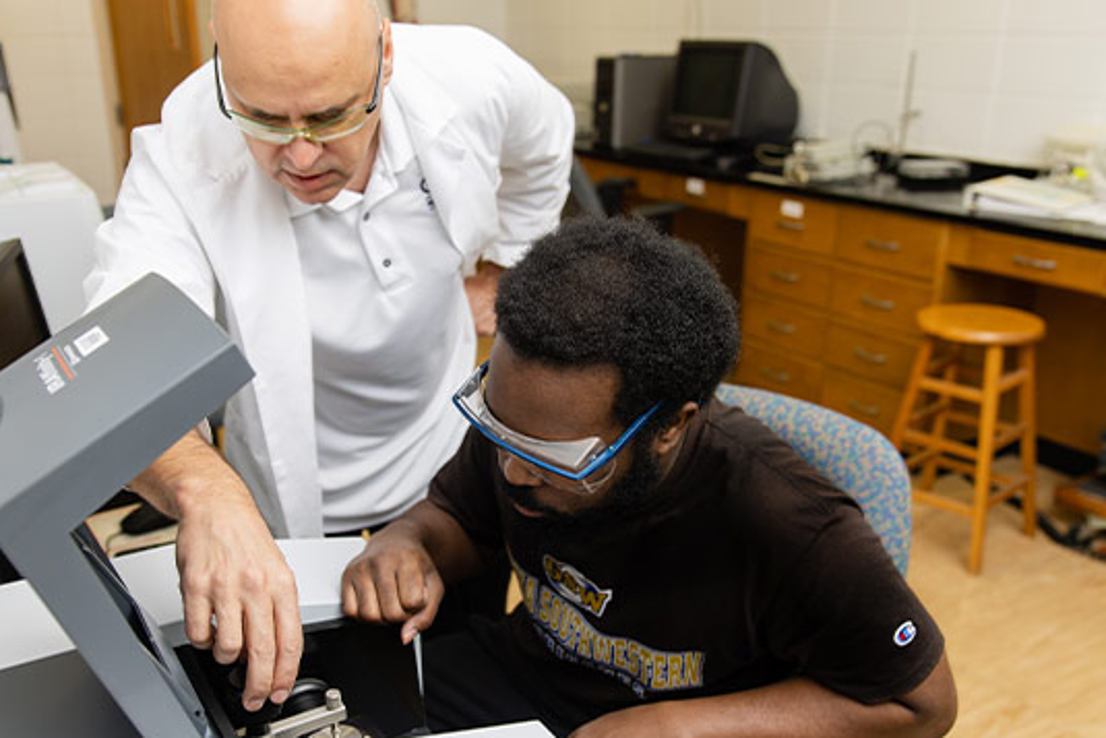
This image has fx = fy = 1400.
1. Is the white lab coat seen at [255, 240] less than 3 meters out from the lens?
Yes.
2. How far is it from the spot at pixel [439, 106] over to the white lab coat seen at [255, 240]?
0.27 meters.
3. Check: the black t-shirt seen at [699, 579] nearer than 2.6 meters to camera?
Yes.
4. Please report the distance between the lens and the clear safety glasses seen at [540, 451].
1.17 meters.
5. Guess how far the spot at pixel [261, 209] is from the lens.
1.45 meters.
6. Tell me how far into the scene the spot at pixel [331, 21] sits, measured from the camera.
1.24 meters.
